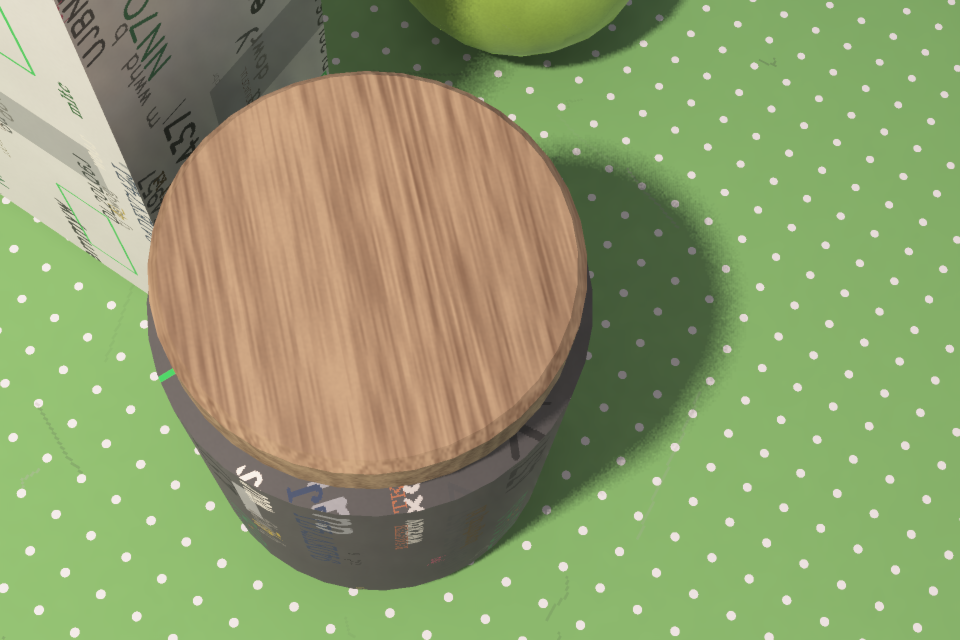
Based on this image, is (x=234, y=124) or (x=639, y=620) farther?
(x=639, y=620)

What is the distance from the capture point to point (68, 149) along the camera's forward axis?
0.899 feet

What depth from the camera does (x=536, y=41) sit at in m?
0.348

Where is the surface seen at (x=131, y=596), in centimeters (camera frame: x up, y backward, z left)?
(-7.0, -32.1, 8.9)

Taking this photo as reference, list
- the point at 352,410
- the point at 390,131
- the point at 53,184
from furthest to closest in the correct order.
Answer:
1. the point at 53,184
2. the point at 390,131
3. the point at 352,410

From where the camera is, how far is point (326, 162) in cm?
23.8

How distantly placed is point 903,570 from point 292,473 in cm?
18.5

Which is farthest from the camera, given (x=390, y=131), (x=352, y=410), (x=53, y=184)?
(x=53, y=184)

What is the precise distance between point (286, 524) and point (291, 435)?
0.046 meters

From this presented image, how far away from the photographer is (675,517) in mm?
336

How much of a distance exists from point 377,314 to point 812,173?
19.3cm

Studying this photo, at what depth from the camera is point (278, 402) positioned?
0.221 meters

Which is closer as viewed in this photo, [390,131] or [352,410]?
[352,410]

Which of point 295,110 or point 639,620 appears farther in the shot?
point 639,620

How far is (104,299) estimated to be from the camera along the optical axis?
1.144ft

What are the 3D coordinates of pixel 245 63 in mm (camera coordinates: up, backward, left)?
(57, -279, 52)

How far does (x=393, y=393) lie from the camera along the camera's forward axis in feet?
0.732

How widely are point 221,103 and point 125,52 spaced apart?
0.048 meters

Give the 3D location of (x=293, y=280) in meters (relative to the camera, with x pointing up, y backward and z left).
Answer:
(0.007, -0.230, 0.034)

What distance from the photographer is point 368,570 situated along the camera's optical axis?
291 millimetres

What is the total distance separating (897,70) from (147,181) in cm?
23.8

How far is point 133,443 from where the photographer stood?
33.5cm
